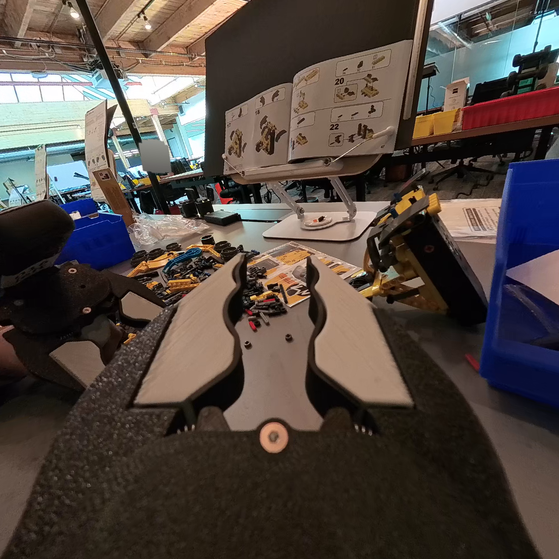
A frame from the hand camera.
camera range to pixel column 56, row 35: 443.3 cm
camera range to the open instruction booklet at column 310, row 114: 37.8 cm
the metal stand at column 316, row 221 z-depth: 55.5 cm
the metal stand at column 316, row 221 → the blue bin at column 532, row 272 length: 37.1 cm
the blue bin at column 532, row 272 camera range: 25.2 cm
